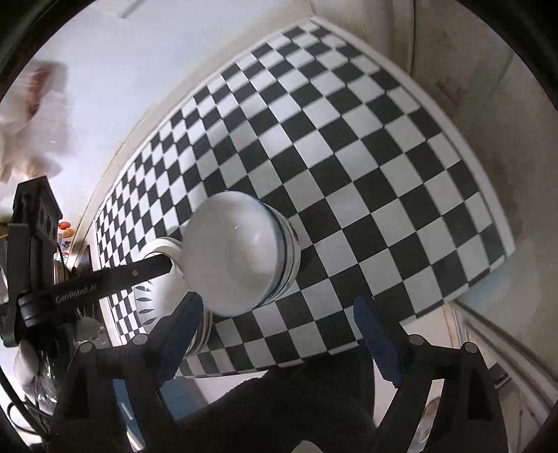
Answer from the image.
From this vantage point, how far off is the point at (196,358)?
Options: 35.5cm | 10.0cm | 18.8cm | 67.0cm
35.5cm
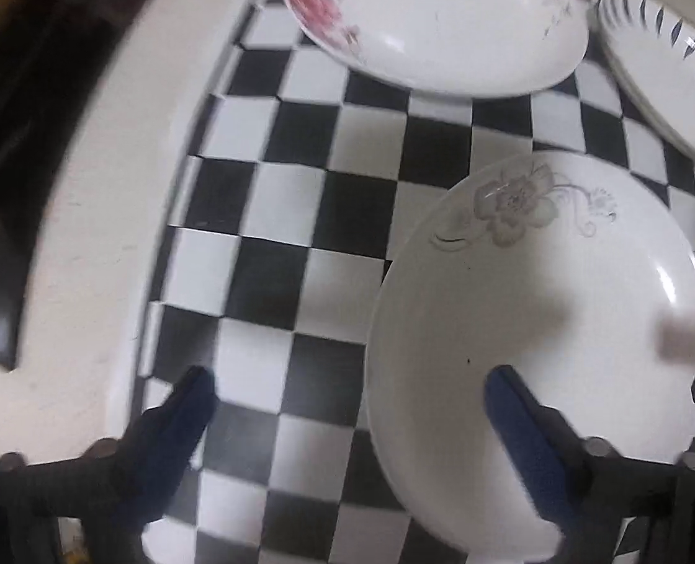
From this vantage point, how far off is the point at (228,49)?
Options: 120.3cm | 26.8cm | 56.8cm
26.8cm
